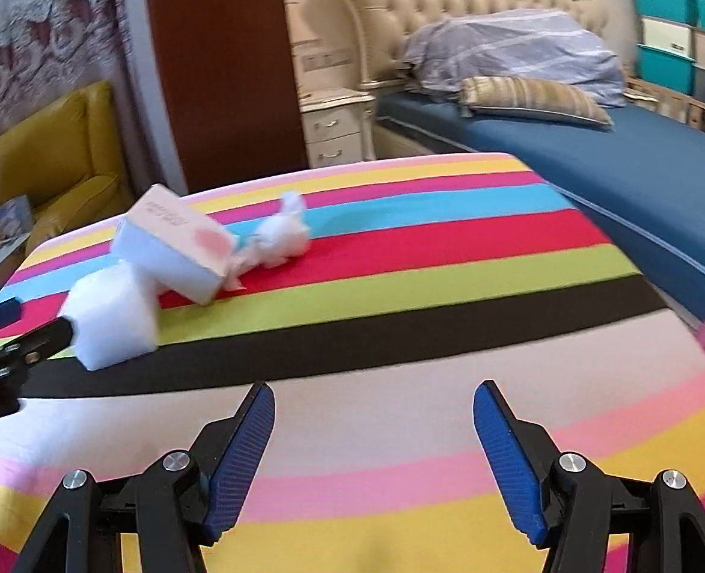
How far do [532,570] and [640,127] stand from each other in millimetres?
1686

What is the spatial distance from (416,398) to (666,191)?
34.43 inches

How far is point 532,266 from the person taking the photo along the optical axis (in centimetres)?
26.0

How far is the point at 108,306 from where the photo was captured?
20.9 centimetres

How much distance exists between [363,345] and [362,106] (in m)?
1.54

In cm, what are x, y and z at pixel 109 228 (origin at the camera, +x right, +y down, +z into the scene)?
(-35.5, -8.6, 45.3)

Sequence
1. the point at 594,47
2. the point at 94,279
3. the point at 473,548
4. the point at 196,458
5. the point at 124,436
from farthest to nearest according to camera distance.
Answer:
the point at 594,47
the point at 94,279
the point at 124,436
the point at 473,548
the point at 196,458

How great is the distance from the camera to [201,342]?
9.46 inches

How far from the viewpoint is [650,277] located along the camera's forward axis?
24.28 inches

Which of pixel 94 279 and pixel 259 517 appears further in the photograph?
pixel 94 279

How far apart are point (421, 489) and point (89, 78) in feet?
6.37

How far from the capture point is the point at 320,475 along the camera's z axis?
15.6cm

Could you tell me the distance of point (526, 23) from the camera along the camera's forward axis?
4.312 feet

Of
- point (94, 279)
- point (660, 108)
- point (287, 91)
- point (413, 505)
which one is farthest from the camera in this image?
point (660, 108)

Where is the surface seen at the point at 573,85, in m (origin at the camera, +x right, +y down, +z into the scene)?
(1.051, -0.992, 1.367)

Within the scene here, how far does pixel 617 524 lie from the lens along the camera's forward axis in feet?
0.18

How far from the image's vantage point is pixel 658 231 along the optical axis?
1.889ft

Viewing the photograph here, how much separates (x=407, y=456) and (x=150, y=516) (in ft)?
0.42

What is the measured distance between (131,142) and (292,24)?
2.952ft

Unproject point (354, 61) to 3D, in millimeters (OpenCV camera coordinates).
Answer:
(-6, -1186, 1702)

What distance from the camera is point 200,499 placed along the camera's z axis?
0.217ft

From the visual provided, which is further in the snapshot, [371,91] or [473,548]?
[371,91]

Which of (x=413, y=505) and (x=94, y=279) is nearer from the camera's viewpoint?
(x=413, y=505)
